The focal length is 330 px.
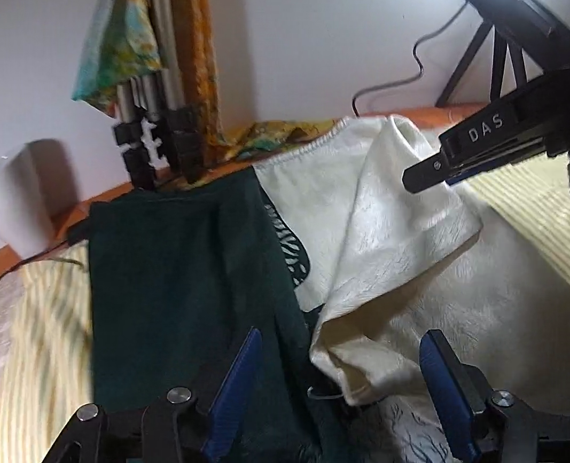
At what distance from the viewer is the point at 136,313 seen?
177 mm

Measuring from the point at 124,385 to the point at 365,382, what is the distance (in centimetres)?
12.0

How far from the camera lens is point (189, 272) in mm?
197

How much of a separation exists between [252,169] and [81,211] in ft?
0.682

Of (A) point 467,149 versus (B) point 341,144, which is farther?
(B) point 341,144

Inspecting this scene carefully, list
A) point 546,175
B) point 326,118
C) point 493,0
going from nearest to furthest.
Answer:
point 493,0
point 546,175
point 326,118

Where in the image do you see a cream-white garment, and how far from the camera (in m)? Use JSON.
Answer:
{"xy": [386, 239], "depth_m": 0.188}

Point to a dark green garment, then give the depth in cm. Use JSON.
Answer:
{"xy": [184, 292], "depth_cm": 18.5}

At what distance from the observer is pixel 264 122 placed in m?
0.357

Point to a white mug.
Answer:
[13, 207]

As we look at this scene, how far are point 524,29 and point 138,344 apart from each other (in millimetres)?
248

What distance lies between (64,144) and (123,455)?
1.103 feet

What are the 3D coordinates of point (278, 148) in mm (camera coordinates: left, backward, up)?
(8, -318, 82)

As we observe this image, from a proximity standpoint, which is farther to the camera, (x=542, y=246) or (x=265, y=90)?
(x=265, y=90)

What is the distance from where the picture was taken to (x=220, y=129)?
0.303 meters

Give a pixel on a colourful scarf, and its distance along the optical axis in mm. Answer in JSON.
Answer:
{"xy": [147, 37], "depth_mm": 210}

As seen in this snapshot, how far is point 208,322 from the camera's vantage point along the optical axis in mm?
168

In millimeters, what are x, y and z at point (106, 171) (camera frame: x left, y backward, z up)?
(204, -328, 68)

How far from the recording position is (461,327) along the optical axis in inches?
5.56

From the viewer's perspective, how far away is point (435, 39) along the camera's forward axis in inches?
13.38

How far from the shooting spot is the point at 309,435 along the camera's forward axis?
115mm
